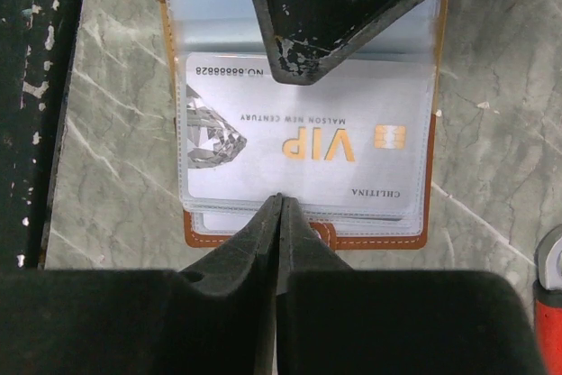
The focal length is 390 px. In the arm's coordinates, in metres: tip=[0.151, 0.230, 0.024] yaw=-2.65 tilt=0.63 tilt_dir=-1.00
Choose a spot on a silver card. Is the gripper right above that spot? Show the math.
Silver card: at (303, 135)
Spot straight below the gripper: (285, 190)
Offset right in the image ≈ 0.009 m
Offset up in the image ≈ 0.027 m
Image right, in the arm's axes = (cos(yaw), sin(yaw)) = (cos(-2.65), sin(-2.65)) = (-0.882, -0.472)
Image up, in the arm's axes = (-sin(yaw), cos(yaw)) = (0.472, -0.882)
Move = offset right × image right + offset up × image up = 0.009 × (-0.882, -0.472) + 0.027 × (0.472, -0.882) = (0.005, -0.028) m
New position = tip + move = (0.151, 0.230) + (0.005, -0.028) = (0.156, 0.202) m
Length of the move = √(0.005² + (-0.028)²) = 0.028 m
Lined up (within 0.02 m)? 0.028 ≥ 0.02, so no
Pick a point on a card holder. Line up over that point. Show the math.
Card holder: at (194, 232)
Spot straight below the gripper: (285, 190)
Offset right in the image ≈ -0.038 m
Offset up in the image ≈ -0.018 m
Image right, in the arm's axes = (cos(yaw), sin(yaw)) = (cos(-2.65), sin(-2.65)) = (-0.882, -0.472)
Image up, in the arm's axes = (-sin(yaw), cos(yaw)) = (0.472, -0.882)
Move = offset right × image right + offset up × image up = -0.038 × (-0.882, -0.472) + (-0.018) × (0.472, -0.882) = (0.025, 0.034) m
New position = tip + move = (0.151, 0.230) + (0.025, 0.034) = (0.176, 0.264) m
Length of the move = √(0.025² + 0.034²) = 0.042 m
Already lined up (within 0.02 m)? 0.042 ≥ 0.02, so no
